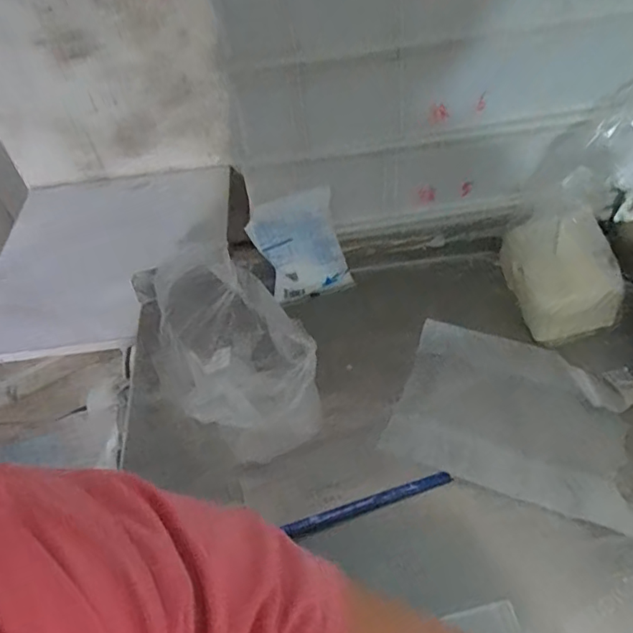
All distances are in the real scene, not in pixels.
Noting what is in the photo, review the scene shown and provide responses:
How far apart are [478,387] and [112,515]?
51.4 centimetres

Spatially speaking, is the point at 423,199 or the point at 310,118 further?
the point at 423,199

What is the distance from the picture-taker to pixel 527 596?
51.7 cm

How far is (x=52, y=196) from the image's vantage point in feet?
3.873

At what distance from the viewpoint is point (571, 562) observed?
0.530 metres

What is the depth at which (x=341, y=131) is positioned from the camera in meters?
0.691

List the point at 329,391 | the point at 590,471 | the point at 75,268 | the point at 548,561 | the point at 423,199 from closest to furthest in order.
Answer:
the point at 548,561 < the point at 590,471 < the point at 329,391 < the point at 423,199 < the point at 75,268

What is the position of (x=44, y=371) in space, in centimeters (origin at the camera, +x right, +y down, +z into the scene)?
(-79.0, 15.9, 160.1)

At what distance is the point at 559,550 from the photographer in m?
0.538

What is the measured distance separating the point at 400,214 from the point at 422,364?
0.229m

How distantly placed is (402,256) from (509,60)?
0.297 meters

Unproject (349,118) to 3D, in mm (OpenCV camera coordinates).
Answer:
(40, -244, 680)

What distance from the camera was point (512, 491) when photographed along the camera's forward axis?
1.885 feet

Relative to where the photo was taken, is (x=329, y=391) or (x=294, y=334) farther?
(x=329, y=391)

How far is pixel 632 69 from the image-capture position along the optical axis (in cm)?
66.2

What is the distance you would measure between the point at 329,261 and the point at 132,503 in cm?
57.4

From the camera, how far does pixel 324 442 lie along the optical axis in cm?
63.5

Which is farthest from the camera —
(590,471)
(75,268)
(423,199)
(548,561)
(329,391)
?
(75,268)

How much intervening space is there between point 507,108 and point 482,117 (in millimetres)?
32

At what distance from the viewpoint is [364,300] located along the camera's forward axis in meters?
0.805

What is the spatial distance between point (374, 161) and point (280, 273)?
20.0cm

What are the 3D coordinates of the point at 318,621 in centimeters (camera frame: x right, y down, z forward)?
(0.1, 15.2, 27.5)

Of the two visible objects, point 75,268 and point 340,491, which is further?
point 75,268
